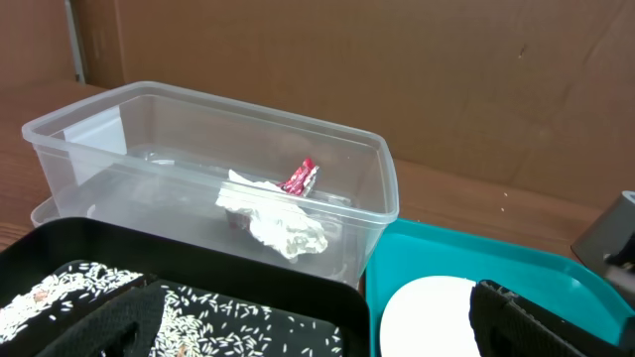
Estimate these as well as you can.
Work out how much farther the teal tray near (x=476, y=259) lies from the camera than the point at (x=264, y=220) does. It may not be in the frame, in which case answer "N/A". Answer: 117 millimetres.
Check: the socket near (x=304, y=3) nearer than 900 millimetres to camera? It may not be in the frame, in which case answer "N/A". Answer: N/A
